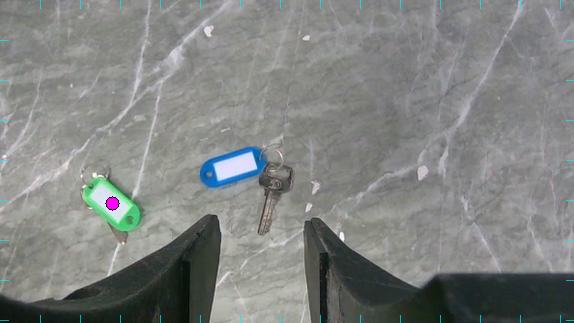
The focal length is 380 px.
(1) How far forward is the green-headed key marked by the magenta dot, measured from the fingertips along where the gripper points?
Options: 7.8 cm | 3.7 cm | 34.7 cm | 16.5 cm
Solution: 7.8 cm
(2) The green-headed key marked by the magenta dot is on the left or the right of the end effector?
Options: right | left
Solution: left
